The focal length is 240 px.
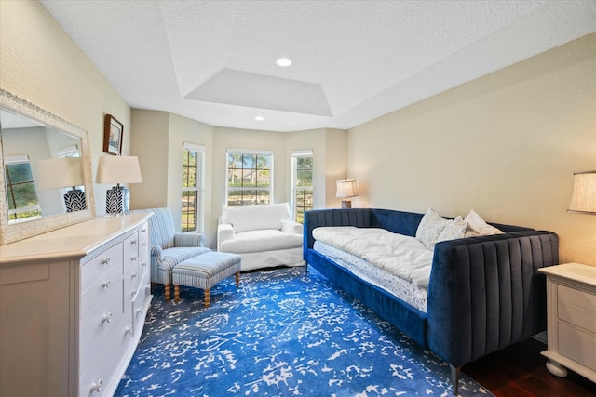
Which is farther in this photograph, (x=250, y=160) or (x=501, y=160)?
(x=250, y=160)

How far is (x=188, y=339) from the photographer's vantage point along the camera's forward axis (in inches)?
78.0

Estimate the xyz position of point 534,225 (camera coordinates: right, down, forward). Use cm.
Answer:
(203, 23, 210)

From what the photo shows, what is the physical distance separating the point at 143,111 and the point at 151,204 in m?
1.35

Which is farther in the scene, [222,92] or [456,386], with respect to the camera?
[222,92]

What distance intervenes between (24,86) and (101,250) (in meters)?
1.09

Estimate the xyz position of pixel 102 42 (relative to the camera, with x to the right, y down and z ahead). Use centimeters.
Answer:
(-154, -123, 192)

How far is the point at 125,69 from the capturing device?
234 centimetres

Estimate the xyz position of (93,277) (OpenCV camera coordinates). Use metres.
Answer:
(-0.97, 0.37, 1.15)

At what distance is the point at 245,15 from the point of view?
1.98 meters

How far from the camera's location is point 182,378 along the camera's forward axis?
5.16 ft

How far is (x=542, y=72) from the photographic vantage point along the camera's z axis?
2053mm

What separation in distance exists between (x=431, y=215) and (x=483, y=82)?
4.77 feet

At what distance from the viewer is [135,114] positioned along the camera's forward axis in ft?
11.5

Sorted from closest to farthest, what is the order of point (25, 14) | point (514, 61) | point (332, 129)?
point (25, 14) → point (514, 61) → point (332, 129)

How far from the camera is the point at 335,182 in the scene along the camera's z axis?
15.5ft

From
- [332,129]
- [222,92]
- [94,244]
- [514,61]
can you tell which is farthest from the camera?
[332,129]

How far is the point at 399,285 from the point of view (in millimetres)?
1891

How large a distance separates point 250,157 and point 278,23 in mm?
3018

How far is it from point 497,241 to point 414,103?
2.36 metres

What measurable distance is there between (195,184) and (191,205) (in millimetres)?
391

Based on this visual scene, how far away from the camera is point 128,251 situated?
166cm
